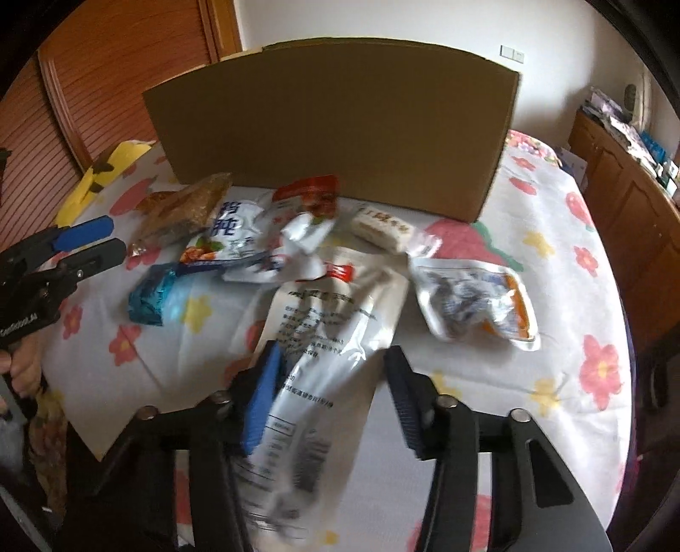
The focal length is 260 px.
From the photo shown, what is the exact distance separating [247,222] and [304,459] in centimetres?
14.8

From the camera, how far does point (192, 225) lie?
0.158 meters

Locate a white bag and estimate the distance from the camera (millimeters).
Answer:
(233, 229), 165 millimeters

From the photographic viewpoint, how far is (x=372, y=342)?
0.369 feet

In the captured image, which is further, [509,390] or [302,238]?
[302,238]

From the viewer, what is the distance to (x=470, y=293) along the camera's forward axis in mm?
122

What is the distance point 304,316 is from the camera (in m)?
0.125

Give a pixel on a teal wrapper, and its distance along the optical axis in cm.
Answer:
(148, 297), 13.4 cm

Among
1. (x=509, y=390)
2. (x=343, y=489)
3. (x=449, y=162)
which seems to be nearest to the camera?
(x=343, y=489)

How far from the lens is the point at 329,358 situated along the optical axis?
4.20 inches

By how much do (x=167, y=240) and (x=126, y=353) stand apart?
0.090m

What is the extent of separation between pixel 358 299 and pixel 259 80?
150 millimetres

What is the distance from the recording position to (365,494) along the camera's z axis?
0.085 metres

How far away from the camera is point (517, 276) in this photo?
14.4 cm

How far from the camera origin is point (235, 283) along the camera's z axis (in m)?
0.155

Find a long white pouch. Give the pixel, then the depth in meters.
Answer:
[335, 305], 0.124 meters

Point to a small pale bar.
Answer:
(382, 227)

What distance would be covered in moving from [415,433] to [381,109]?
0.521ft

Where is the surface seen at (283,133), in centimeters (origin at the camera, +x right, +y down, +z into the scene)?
(-3.5, -10.4, 16.0)

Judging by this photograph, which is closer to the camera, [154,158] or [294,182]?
[294,182]

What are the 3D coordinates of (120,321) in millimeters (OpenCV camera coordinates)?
(-155, 29, 143)
